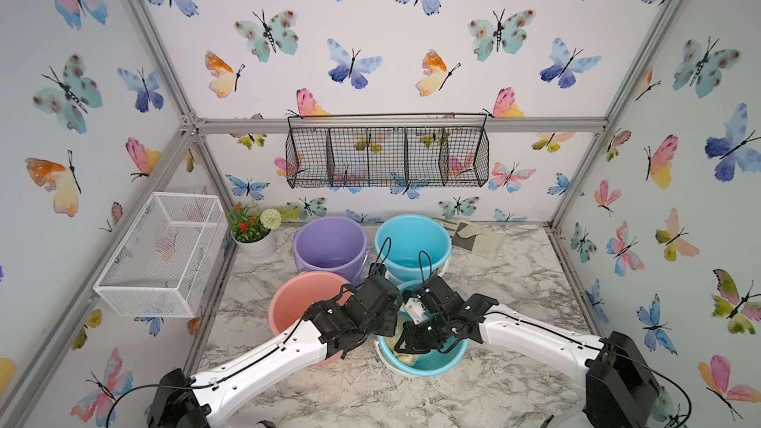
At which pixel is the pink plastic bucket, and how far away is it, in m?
(287, 297), 0.837 m
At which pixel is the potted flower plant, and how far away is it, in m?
(253, 232), 1.021 m
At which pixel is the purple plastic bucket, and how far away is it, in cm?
(334, 241), 95.2 cm
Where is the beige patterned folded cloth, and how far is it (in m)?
(468, 236), 1.198 m
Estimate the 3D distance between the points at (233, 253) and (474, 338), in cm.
94.6
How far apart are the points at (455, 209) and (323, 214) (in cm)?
49.4
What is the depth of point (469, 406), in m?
0.836
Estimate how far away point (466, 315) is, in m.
0.602
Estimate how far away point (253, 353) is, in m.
0.469
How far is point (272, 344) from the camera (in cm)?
48.3
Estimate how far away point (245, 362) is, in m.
0.455
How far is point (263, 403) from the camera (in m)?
0.841
